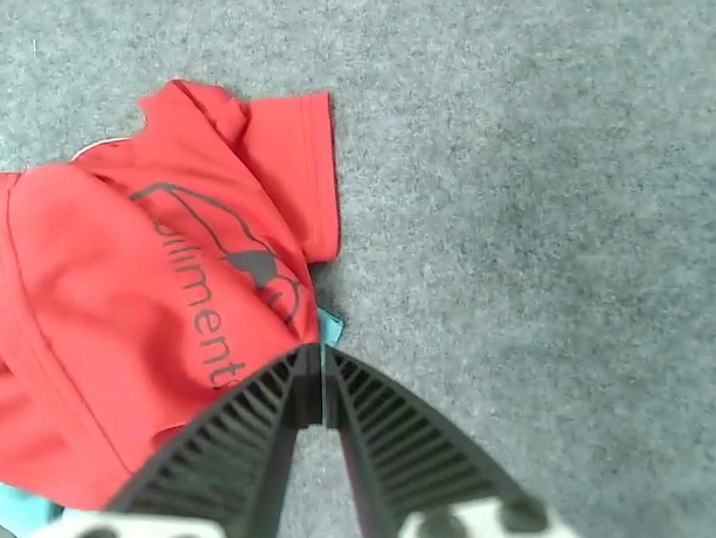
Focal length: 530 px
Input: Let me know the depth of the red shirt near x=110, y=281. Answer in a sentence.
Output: The depth is 22.1cm.
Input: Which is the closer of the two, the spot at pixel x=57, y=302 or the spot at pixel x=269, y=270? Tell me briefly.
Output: Should be the spot at pixel x=57, y=302.
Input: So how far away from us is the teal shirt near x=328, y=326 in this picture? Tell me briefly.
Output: 27.5cm or so.
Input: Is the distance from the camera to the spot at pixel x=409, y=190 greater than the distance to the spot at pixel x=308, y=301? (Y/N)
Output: Y
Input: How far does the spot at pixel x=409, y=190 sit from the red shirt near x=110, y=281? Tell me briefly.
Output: ~15.8cm
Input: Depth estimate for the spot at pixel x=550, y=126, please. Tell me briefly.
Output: Somewhere near 29.1cm.
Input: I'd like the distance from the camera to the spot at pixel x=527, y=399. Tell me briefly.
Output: Roughly 28.0cm from the viewpoint.
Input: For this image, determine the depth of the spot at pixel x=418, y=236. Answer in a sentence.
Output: That's 29.0cm.
